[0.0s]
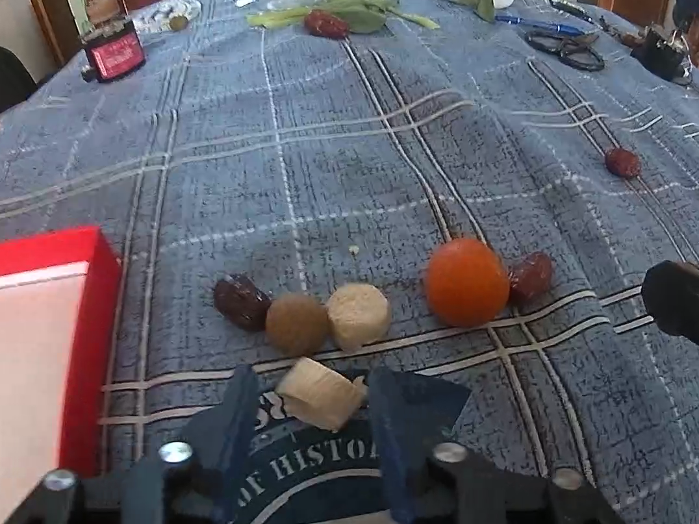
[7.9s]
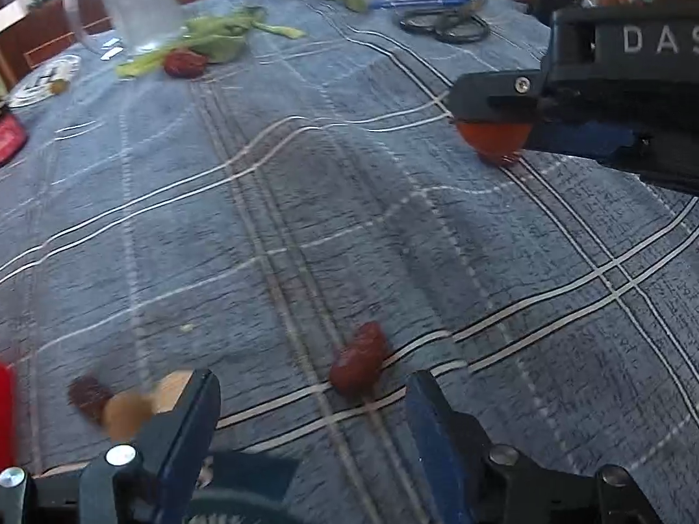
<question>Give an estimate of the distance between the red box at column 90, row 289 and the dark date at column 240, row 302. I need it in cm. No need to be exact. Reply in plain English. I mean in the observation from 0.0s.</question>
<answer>The distance is about 6 centimetres.</answer>
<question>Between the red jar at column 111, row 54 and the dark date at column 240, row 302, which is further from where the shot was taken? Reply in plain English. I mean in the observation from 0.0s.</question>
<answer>That's the red jar.</answer>
